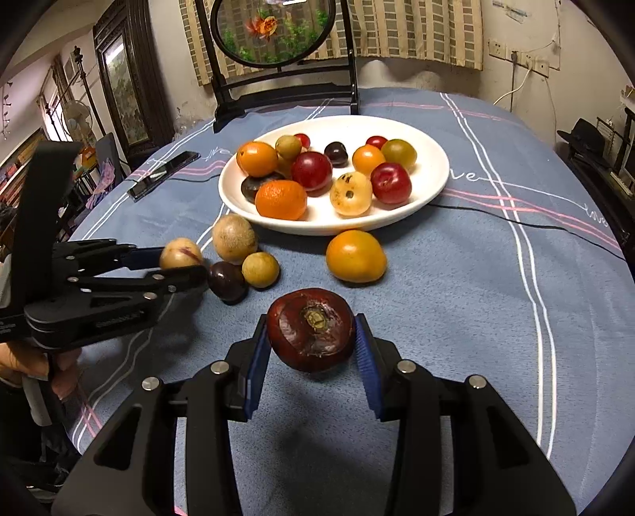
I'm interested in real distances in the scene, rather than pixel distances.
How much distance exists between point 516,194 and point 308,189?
239 mm

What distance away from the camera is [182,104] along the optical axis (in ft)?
4.036

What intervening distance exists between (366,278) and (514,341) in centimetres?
11.7

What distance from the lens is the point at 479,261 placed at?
16.4cm

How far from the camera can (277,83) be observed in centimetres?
102.5

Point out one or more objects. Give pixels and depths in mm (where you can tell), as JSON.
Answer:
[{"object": "plate", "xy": [429, 195], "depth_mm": 176}, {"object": "black cable", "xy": [516, 222]}, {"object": "dark red-brown fruit", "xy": [310, 329], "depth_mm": 104}, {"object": "round screen", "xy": [274, 31]}]

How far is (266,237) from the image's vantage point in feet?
0.729

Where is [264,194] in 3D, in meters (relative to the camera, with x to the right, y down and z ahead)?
(-0.042, -0.053, 0.195)

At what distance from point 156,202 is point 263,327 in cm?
33.1

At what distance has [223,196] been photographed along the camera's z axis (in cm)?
22.1

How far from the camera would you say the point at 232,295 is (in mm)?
168

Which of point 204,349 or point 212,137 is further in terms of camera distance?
point 212,137

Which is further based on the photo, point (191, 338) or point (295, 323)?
point (191, 338)

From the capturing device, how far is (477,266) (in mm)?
162

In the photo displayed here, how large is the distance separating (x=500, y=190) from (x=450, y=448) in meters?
0.257

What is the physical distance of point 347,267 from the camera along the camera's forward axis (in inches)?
6.24

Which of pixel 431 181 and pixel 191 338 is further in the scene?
pixel 431 181

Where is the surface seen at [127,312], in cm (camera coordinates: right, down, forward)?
(-9.6, 2.7, 9.7)
